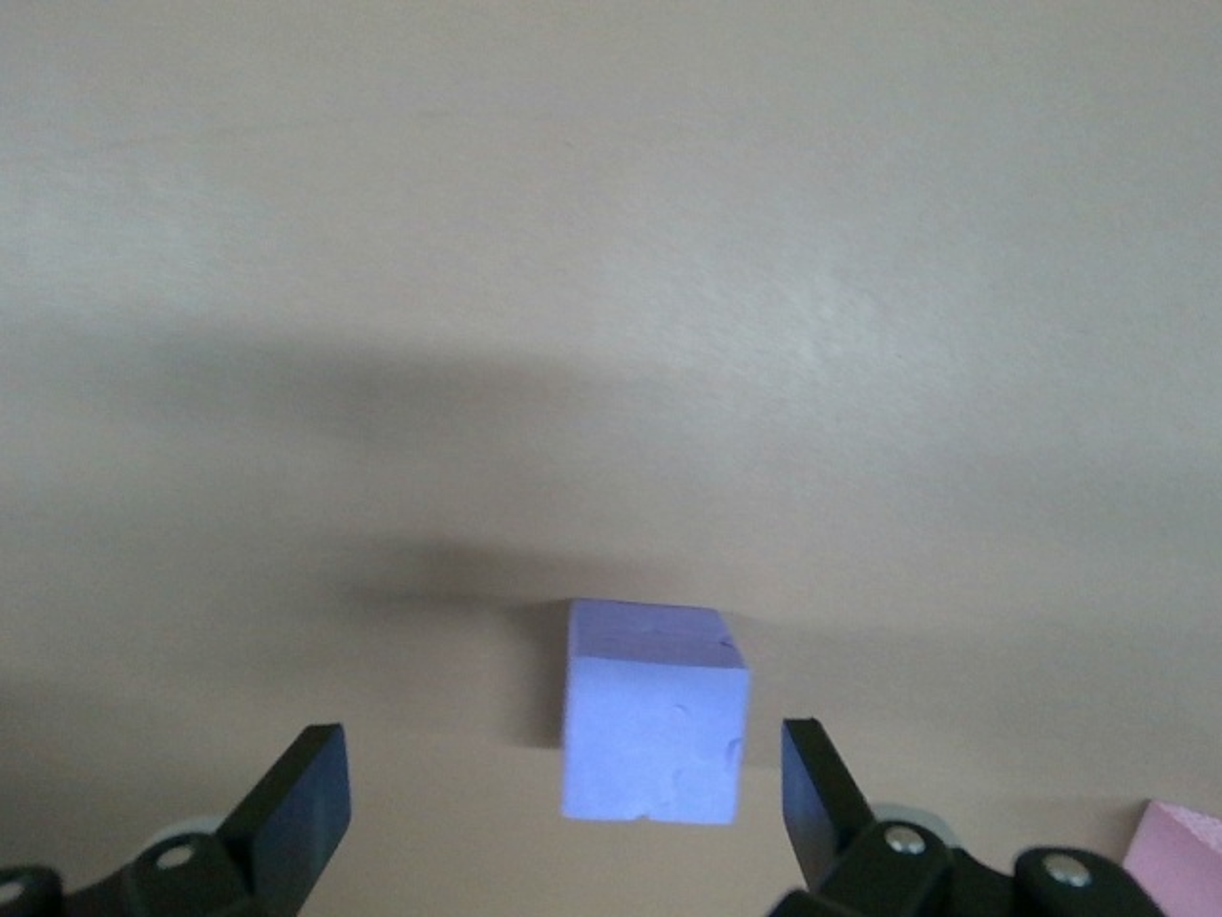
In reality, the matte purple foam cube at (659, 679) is 0.06m wide.
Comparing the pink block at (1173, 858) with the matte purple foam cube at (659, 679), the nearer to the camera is the matte purple foam cube.
